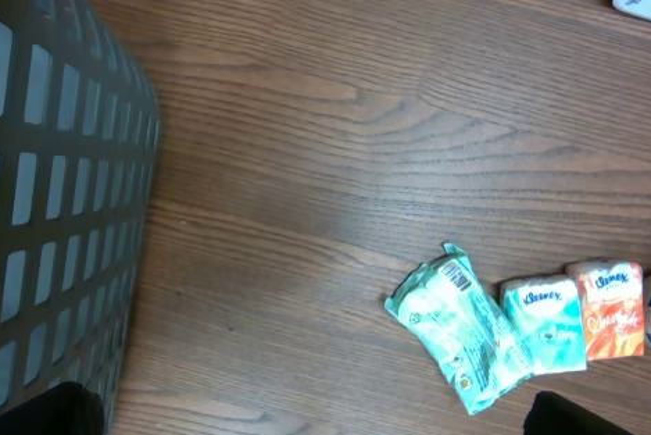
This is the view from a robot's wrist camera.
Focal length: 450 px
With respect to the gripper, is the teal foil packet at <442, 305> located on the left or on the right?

right

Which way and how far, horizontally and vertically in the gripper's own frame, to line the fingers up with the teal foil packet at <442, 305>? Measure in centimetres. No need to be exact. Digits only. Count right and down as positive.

(10, 12)

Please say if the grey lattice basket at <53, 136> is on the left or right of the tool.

left

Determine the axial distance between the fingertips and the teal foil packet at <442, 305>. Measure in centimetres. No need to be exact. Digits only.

23

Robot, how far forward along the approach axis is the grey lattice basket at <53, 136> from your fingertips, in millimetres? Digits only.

102

